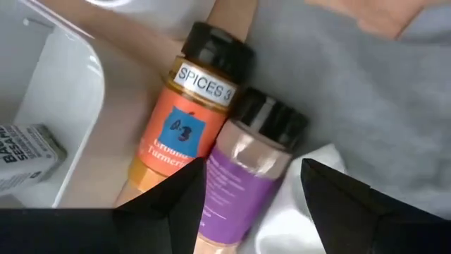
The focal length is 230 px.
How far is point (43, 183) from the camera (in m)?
0.216
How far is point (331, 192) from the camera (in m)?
0.078
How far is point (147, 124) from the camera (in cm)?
14.9
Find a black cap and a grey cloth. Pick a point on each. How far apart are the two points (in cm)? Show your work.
Black cap: pixel (212, 46), depth ~ 13.1 cm
Grey cloth: pixel (367, 83), depth ~ 13.5 cm
Offset across the image ~ 9.4 cm
Depth offset = 13.5 - 13.1 = 0.4 cm
Distance = sqrt(offset across the image**2 + depth offset**2) = sqrt(9.4**2 + 0.4**2) = 9.4 cm
